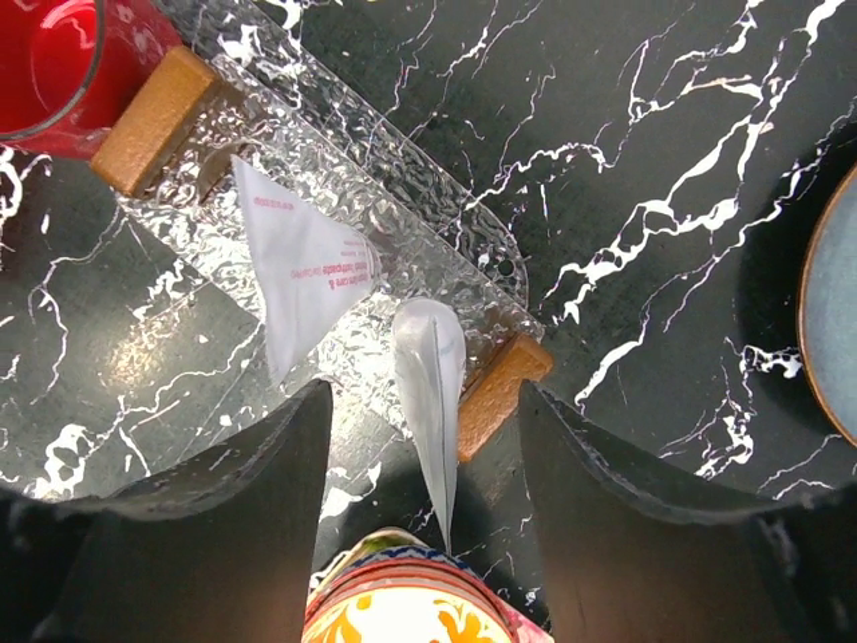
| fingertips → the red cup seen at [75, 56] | 25.5 centimetres |
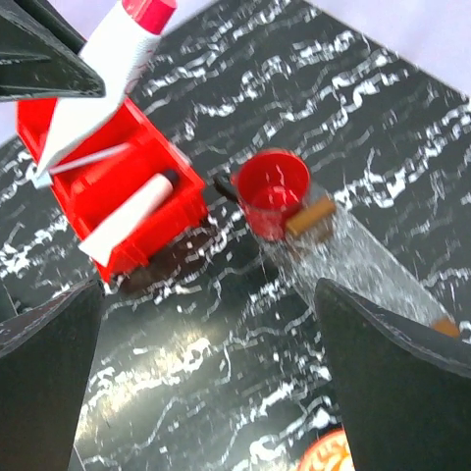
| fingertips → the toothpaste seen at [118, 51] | 16.8 centimetres |
